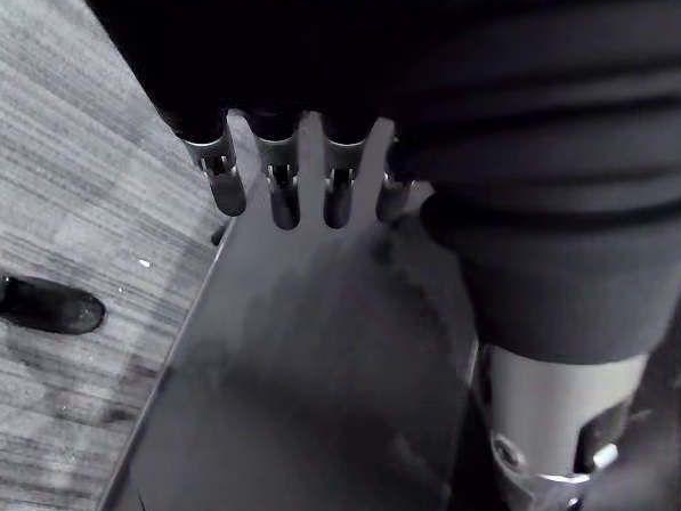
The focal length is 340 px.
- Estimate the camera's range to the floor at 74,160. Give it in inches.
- 20.7 in.
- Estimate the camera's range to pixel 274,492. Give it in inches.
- 6.0 in.
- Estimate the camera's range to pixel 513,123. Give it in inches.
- 1.8 in.
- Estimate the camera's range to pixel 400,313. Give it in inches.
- 5.9 in.
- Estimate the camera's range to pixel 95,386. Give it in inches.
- 20.1 in.
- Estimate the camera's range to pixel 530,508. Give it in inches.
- 2.8 in.
